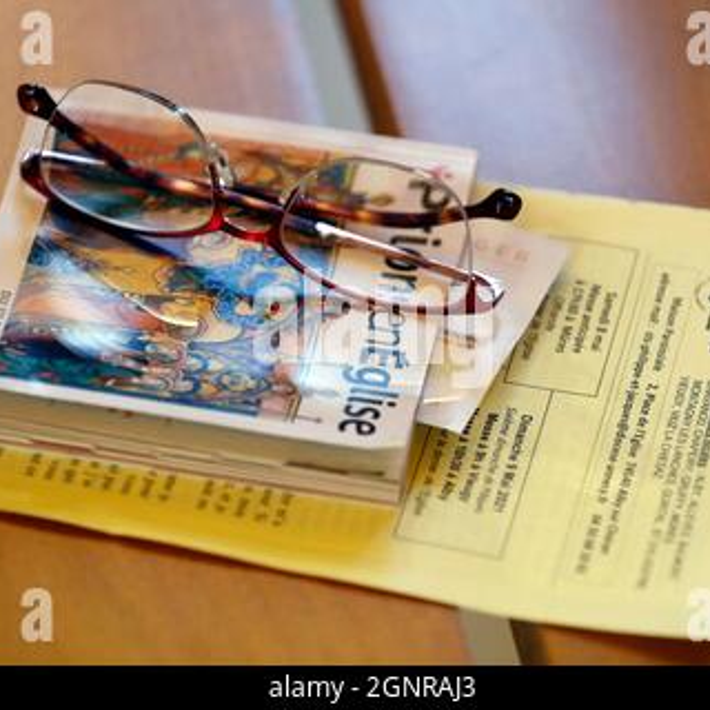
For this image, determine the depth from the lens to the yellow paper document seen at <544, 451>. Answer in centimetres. Approximately 58.7 cm
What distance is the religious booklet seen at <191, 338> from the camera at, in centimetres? Approximately 59.9 cm
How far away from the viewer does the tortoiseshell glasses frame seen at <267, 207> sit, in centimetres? Approximately 63.3 cm
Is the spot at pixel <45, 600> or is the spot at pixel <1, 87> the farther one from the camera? The spot at pixel <1, 87>
